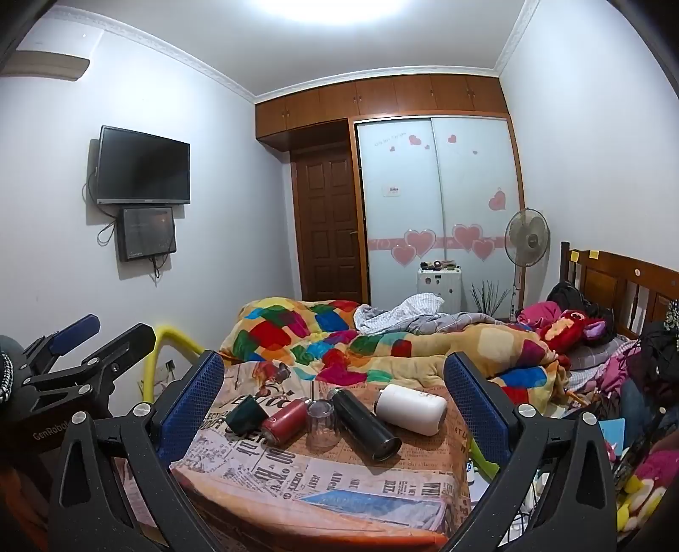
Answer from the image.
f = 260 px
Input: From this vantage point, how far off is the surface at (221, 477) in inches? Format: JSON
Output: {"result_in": 14.3}
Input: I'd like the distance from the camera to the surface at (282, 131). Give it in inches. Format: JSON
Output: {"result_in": 92.2}
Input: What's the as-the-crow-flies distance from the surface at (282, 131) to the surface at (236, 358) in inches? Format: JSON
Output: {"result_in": 89.3}
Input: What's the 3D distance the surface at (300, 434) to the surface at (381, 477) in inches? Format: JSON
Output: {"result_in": 8.0}
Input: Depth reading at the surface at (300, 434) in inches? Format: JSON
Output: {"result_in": 19.3}
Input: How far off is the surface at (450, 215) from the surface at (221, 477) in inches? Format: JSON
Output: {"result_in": 91.6}
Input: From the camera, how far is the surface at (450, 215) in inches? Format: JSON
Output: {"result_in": 82.0}
